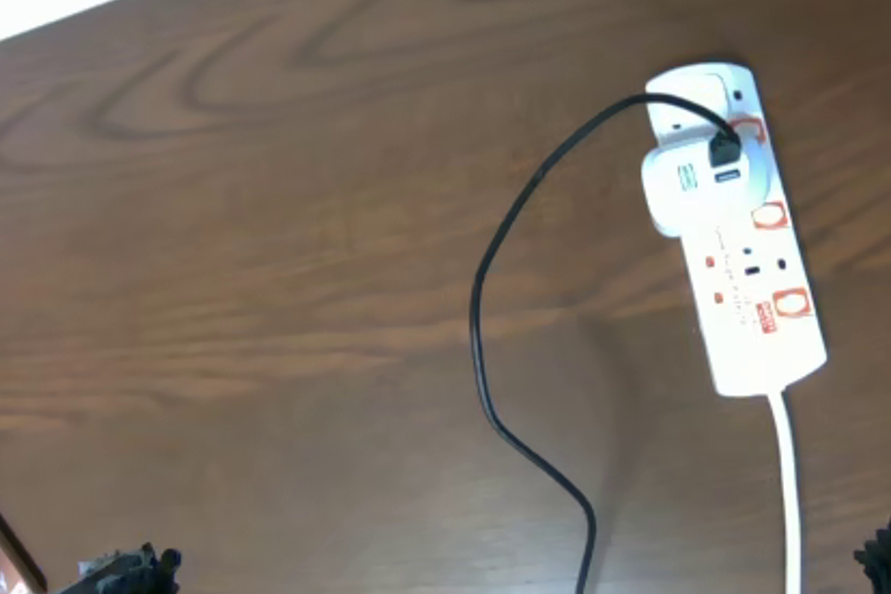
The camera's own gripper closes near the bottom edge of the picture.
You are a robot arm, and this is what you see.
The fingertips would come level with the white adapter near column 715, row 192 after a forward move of 31.7 cm.
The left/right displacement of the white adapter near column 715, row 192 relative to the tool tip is 11.8 cm to the right.
